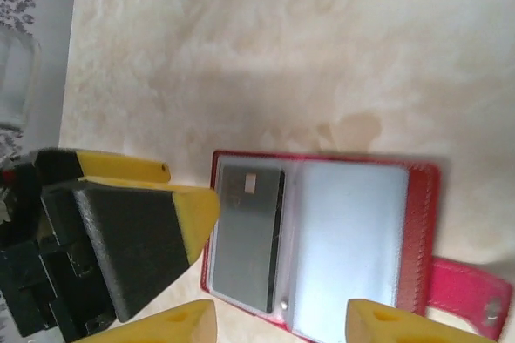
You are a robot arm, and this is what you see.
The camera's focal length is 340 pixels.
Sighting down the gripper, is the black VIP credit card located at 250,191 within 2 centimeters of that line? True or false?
false
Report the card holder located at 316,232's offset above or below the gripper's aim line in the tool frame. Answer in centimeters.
3.1 centimeters down
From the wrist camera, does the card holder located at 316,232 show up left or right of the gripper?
right
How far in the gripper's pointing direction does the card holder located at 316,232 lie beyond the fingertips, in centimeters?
8.8 centimeters
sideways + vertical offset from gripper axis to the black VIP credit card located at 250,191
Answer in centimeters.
1.8 centimeters to the left; 2.5 centimeters down
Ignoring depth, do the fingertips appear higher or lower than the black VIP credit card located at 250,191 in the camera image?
lower
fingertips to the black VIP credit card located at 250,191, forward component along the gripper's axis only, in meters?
0.125 meters
